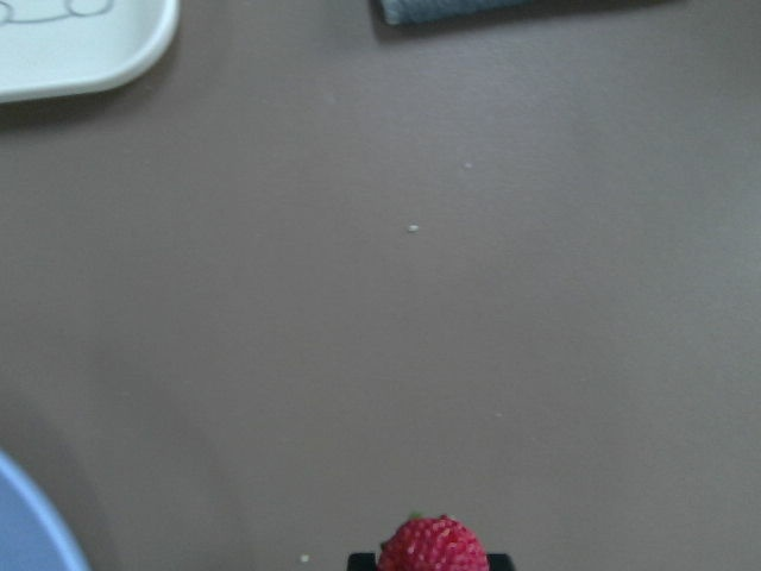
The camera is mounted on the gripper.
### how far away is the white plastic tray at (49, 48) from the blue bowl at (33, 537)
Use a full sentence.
The segment joining the blue bowl at (33, 537) and the white plastic tray at (49, 48) has a length of 179mm.

